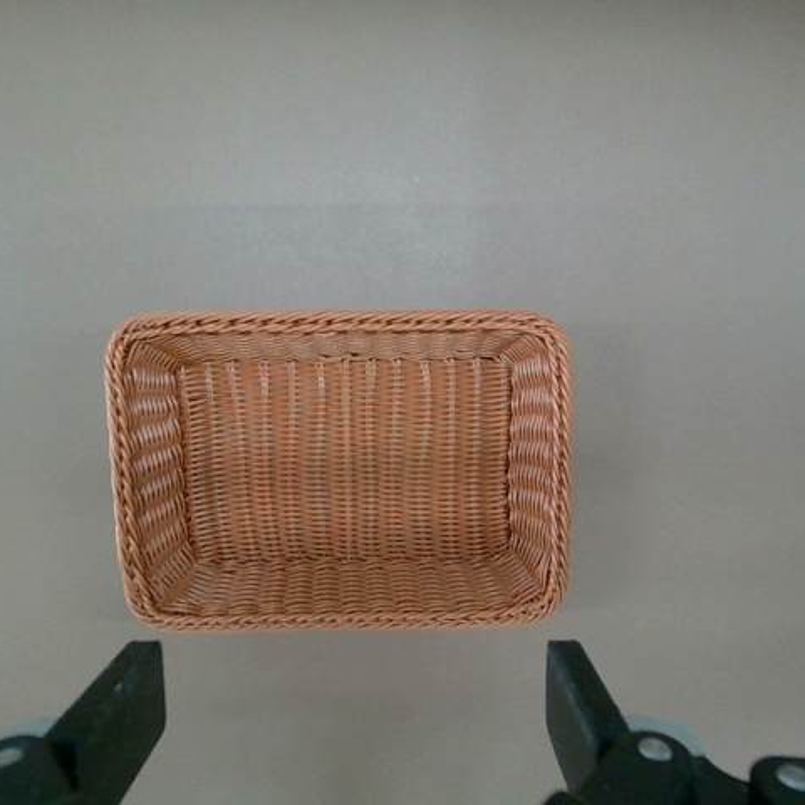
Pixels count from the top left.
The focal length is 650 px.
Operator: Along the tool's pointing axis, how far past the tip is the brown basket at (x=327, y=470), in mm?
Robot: 379mm
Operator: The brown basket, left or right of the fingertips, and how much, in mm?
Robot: left 49mm
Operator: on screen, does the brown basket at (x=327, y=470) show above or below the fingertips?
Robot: above
